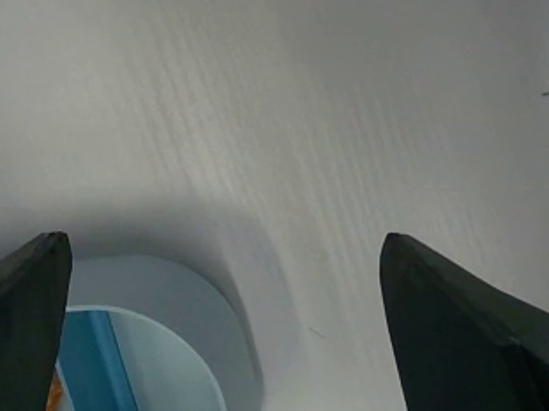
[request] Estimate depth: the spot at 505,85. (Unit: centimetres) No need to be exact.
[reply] approximately 21 cm
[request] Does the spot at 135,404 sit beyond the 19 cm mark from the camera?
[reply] yes
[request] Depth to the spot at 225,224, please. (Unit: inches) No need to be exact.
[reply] approximately 10 in
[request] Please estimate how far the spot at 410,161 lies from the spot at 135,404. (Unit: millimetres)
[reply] approximately 151 mm
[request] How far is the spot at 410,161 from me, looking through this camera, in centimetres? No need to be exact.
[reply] approximately 22 cm
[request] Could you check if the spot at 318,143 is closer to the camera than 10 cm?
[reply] no
